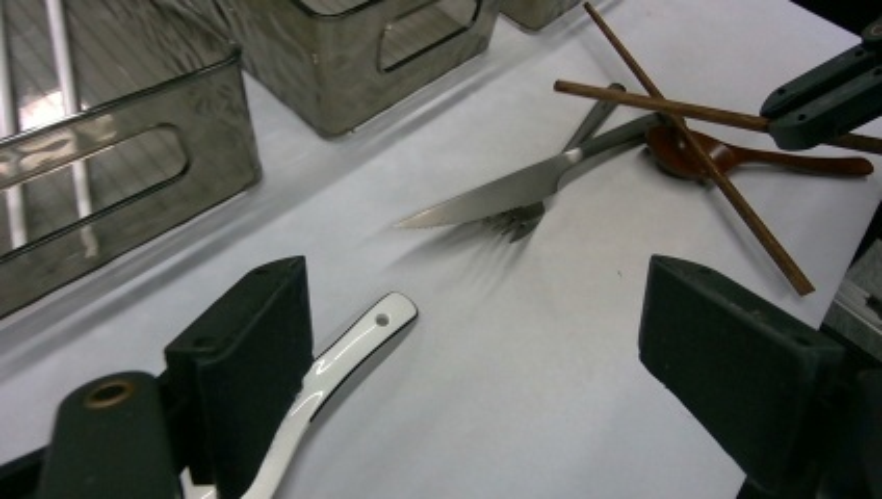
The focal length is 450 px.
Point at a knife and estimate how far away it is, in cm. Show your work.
Pixel: (525, 186)
Edges: (527, 167), (541, 200)
Size in pixels = √((541 − 527)² + (200 − 167)²) = 36 px
Actual size ≈ 2.0 cm
Depth = focal length × actual size ÷ size in pixels = 450 × 2.0 ÷ 36 = 25.0 cm
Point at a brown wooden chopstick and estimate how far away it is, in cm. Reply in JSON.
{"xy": [791, 271], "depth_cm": 25.2}
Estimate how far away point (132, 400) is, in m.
0.060
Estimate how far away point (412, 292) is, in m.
0.220
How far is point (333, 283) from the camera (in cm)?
21.5
